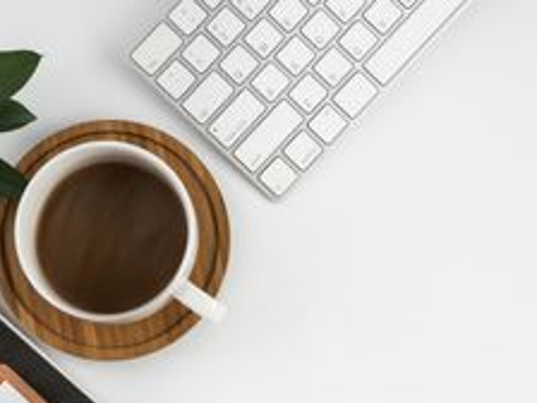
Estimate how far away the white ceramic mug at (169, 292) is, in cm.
64.6
